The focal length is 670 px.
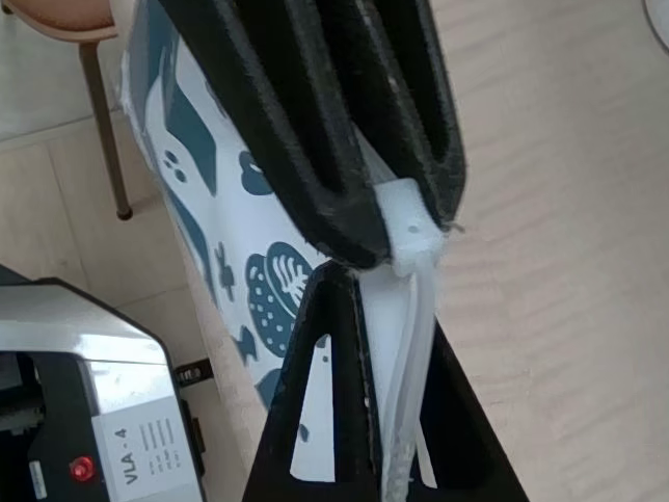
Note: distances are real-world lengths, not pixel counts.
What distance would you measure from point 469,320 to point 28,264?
39.40 inches

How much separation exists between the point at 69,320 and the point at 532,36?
65.2cm

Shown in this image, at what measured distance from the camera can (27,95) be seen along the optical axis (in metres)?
1.216

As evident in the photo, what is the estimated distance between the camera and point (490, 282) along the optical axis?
0.308 m

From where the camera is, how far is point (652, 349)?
30.4cm

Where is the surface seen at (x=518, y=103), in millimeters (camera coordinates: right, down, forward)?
(90, -72, 338)

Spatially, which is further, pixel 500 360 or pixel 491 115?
pixel 491 115

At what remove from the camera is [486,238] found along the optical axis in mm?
315

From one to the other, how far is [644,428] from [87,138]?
1.109 m

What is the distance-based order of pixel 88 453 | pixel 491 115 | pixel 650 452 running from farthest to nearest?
pixel 88 453, pixel 491 115, pixel 650 452

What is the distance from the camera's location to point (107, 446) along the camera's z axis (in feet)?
2.502

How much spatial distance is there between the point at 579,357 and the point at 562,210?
0.070 meters

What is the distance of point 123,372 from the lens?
2.608 ft

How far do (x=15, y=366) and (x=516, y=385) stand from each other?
2.357 ft

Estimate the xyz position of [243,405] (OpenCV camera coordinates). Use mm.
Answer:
(-41, 70, 297)

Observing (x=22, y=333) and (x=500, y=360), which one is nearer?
(x=500, y=360)

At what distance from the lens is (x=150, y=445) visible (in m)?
0.772

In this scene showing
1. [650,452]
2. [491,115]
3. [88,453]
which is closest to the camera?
[650,452]

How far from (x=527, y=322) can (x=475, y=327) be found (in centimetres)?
2.4

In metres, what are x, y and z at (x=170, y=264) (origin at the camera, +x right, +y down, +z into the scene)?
(-0.280, 0.023, 1.133)

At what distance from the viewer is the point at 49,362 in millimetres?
793

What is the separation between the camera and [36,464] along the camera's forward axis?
2.502 ft
